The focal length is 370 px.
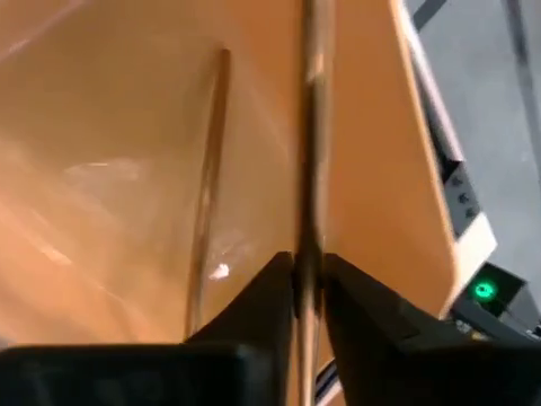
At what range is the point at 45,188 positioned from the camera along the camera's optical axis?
0.14m

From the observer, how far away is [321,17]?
107 mm

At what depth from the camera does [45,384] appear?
36 millimetres

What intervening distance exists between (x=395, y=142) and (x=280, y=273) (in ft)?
0.25

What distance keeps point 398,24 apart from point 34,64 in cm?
12.1

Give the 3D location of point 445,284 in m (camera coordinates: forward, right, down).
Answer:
(0.172, 0.084, 0.039)

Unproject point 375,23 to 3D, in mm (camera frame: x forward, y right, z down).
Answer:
(105, 31, -52)

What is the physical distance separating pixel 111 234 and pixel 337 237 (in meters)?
0.13

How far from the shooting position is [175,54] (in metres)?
0.15

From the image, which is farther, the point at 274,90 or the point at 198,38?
the point at 274,90

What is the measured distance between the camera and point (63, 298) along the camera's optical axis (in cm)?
16.3

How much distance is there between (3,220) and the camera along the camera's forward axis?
0.463ft

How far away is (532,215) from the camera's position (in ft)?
7.71

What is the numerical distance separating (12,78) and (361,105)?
0.403 ft

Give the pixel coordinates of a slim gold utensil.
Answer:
[308,134]

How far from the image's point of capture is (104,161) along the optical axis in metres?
0.15

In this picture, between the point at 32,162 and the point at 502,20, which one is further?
the point at 502,20

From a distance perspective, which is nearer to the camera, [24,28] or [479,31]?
[24,28]
